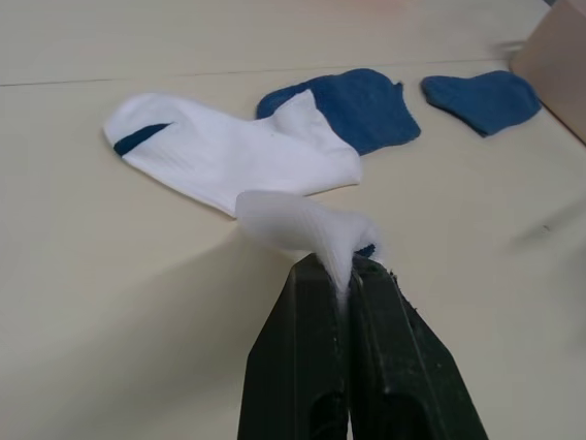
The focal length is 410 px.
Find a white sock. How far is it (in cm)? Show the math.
Pixel: (213, 155)
Opposite edges: (122, 156), (355, 151)
Apparent size = sqrt((355 - 122)**2 + (156 - 151)**2) = 233 px
True size ~ 16.9 cm
Depth = focal length * true size / apparent size = 410 * 16.9 / 233 = 29.7 cm
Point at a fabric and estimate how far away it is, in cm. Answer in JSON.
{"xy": [363, 106], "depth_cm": 35.8}
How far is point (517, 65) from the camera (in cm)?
51.7
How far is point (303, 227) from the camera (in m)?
0.094
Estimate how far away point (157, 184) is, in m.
0.256
